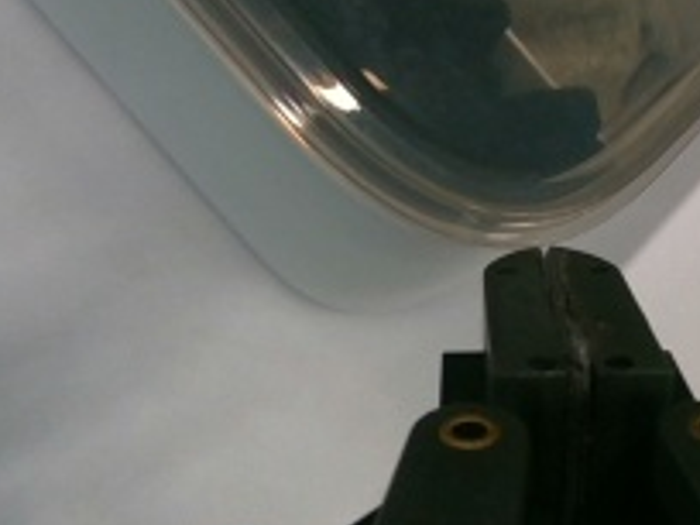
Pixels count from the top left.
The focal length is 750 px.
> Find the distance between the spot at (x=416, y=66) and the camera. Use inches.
5.2 inches
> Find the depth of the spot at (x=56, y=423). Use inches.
6.6 inches
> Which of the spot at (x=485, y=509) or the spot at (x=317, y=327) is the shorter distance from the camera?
the spot at (x=485, y=509)
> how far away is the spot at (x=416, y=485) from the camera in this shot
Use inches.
2.5 inches
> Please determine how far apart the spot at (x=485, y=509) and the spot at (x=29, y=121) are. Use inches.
6.2 inches
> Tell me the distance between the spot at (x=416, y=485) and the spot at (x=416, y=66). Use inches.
3.4 inches
